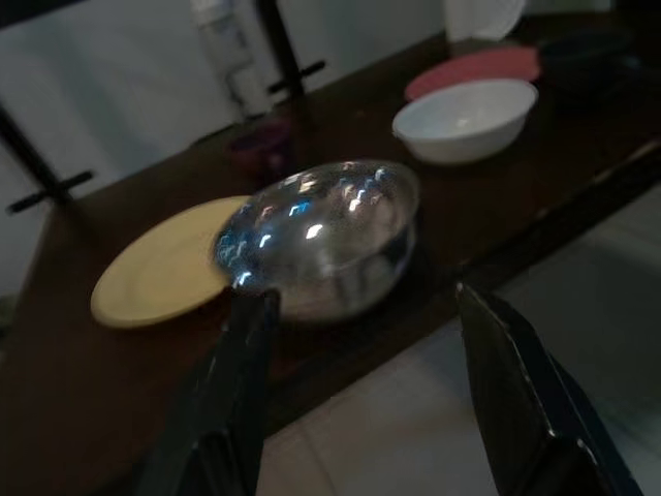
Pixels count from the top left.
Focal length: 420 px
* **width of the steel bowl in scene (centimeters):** 19
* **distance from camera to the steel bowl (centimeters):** 39
